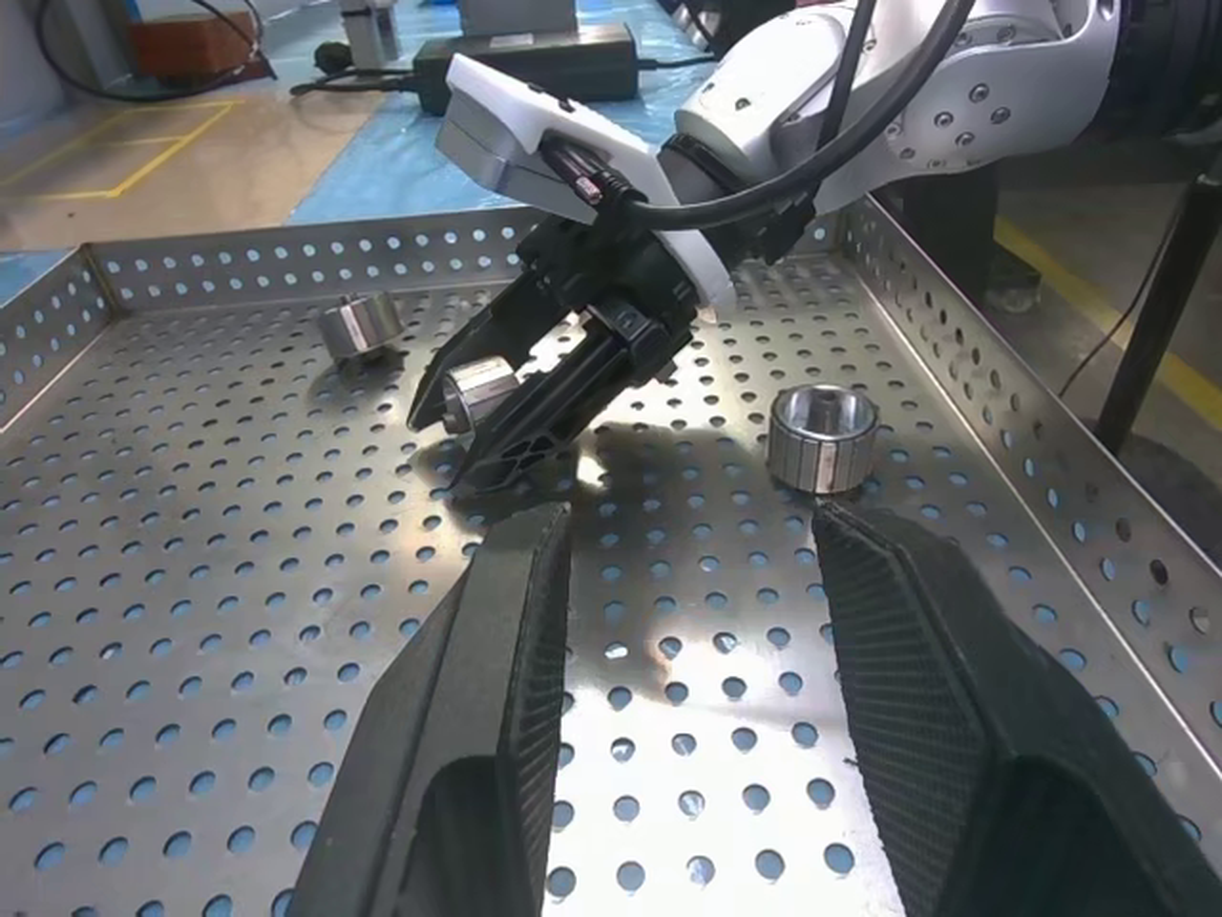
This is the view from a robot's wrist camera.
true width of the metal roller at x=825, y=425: 3.2 cm
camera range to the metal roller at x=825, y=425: 25.0 cm
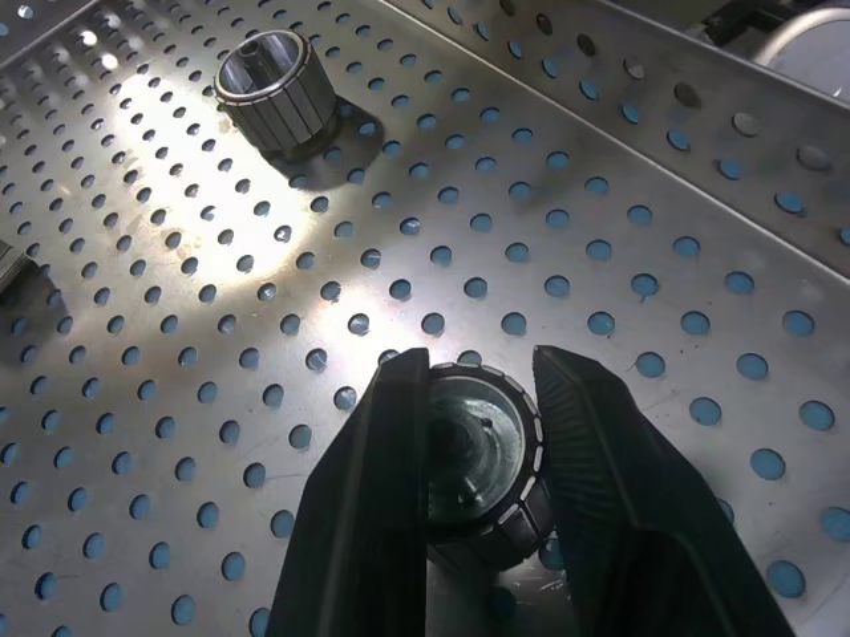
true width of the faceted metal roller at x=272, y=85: 3.5 cm
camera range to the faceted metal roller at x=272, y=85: 16.5 cm
